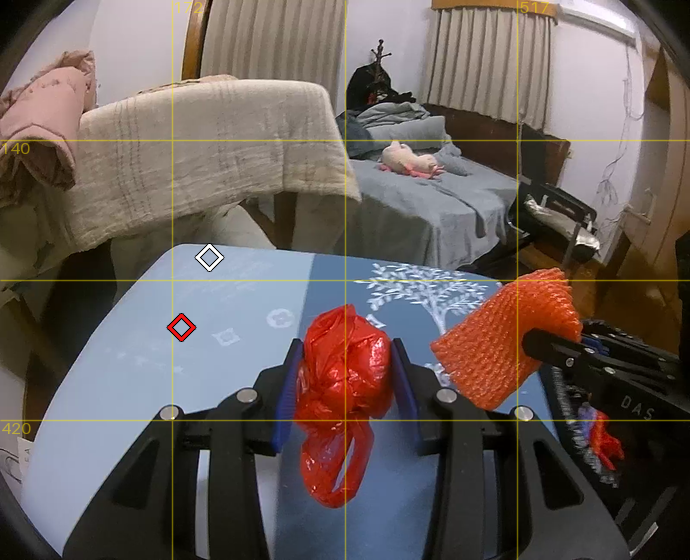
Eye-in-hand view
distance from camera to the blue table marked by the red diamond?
26.7 centimetres.

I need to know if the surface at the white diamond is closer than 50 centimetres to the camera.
Yes.

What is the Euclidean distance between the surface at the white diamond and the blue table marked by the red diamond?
15.6 centimetres.

